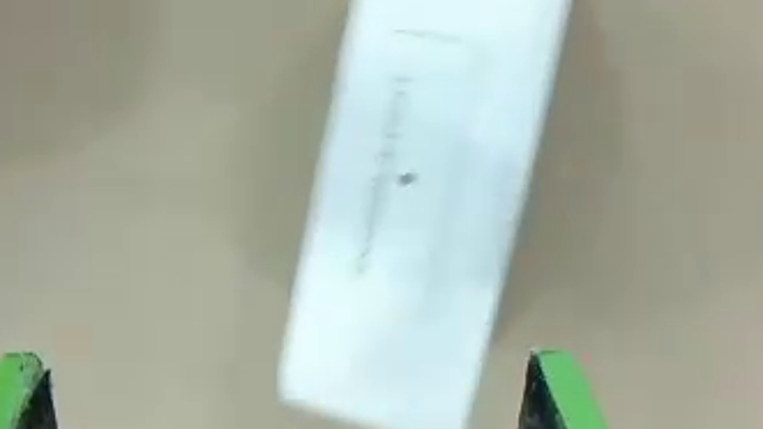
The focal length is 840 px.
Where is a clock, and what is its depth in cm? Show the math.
Position in the image: (429, 164)
Edge pixels: (324, 137), (528, 185)
Apparent span = √((528 − 324)² + (185 − 137)²) = 210 px
Actual span ≈ 4.6 cm
Distance = focal length × actual span / apparent span = 840 × 4.6 / 210 = 18.4 cm
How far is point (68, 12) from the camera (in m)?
0.28
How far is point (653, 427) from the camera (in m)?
0.26
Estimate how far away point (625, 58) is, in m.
0.25
